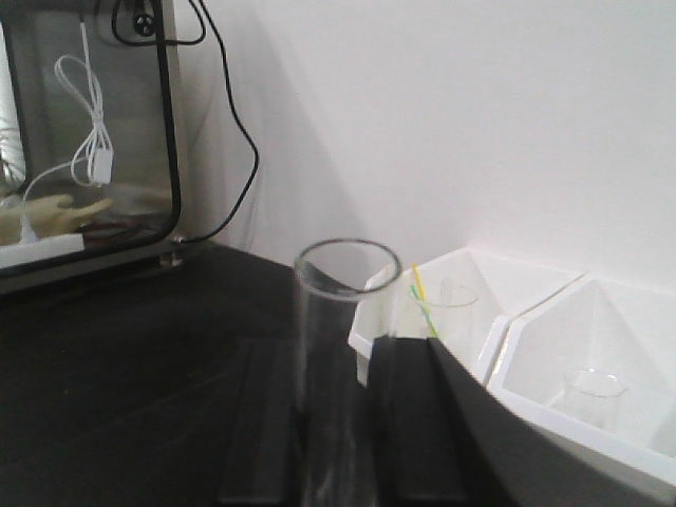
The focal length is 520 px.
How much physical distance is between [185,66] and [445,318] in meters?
0.78

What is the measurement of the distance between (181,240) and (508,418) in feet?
3.12

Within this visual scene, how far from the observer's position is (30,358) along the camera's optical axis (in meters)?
0.66

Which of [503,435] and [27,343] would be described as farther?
[27,343]

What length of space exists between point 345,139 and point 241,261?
0.35m

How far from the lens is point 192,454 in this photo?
0.257 ft

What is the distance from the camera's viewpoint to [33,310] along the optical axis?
805 millimetres

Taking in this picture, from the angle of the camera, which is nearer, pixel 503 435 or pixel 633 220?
pixel 503 435

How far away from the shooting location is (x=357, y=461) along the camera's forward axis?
0.09m

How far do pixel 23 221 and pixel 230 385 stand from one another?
1.00 metres

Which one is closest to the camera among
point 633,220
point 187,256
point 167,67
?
point 633,220

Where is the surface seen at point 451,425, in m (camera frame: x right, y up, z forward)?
(0.018, -0.031, 0.086)

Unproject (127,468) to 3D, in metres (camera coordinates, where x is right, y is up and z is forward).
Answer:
(-0.186, -0.204, 0.465)

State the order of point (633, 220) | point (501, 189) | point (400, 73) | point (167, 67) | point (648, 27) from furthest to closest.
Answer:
point (167, 67)
point (400, 73)
point (501, 189)
point (633, 220)
point (648, 27)

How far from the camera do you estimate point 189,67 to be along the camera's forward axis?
1.05 metres

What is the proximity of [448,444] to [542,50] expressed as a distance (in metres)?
0.62

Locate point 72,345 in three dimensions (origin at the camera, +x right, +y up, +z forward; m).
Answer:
(-0.350, -0.144, 0.694)

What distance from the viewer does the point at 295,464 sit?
8.1 centimetres

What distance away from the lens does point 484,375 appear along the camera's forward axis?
47.4 centimetres

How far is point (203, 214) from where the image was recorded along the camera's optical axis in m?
1.13

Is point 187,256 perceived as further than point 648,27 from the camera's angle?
Yes

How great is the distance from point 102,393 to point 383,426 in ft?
1.90

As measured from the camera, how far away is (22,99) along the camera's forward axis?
854 mm
